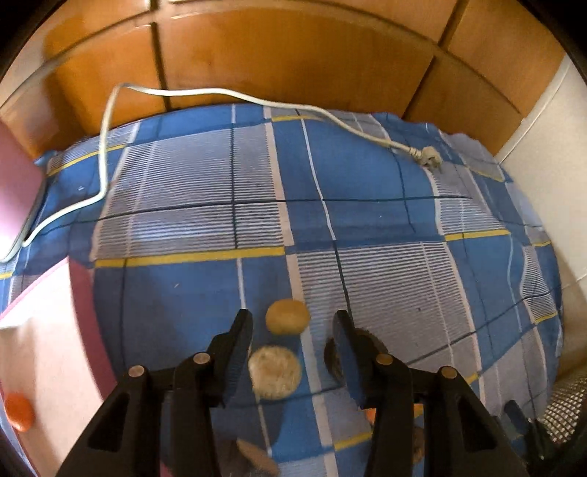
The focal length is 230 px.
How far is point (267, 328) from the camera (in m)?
0.149
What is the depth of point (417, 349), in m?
0.156
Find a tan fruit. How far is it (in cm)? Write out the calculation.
Pixel: (288, 317)
Opposite edges: (265, 317), (310, 316)
Span in pixels = sqrt((310 - 265)^2 + (317 - 316)^2) = 45 px
Real span ≈ 2.8 cm
Depth = focal length * real span / span in pixels = 230 * 2.8 / 45 = 14.3 cm
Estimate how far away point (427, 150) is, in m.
0.236
